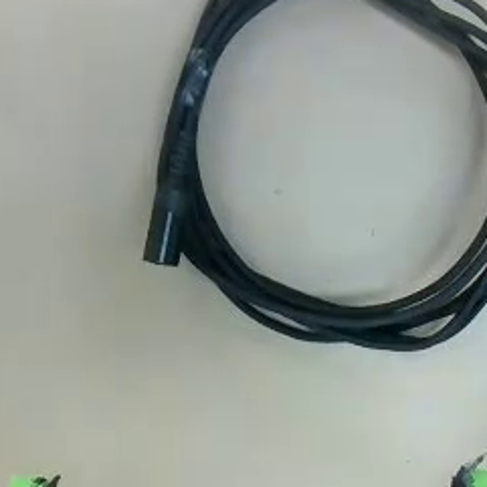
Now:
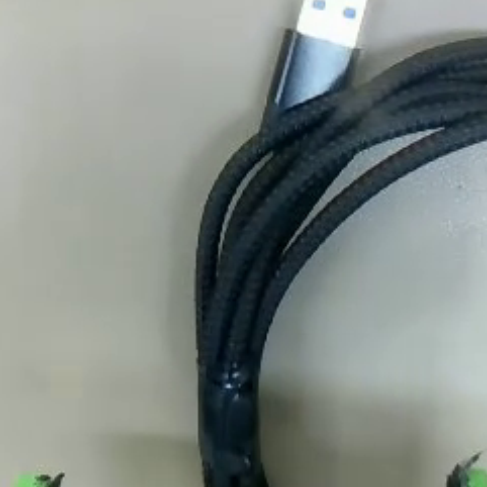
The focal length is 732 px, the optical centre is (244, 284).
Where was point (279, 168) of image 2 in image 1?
out of view
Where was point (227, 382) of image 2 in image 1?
[200, 65]
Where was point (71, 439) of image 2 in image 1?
[105, 94]
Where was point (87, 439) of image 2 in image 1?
[113, 96]
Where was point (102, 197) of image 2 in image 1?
out of view
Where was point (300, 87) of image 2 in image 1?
out of view
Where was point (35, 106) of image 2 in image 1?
out of view
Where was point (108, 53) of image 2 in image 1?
out of view
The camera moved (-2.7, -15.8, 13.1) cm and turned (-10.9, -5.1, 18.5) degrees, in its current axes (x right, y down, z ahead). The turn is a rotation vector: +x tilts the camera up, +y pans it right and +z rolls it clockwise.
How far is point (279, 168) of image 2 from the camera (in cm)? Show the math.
In image 1: out of view, so can't triangulate
Estimated depth: about 13.7 cm
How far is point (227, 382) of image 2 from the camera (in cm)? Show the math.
In image 1: (200, 65)
Lens distortion: too large to triangulate
Estimated depth: about 14.5 cm
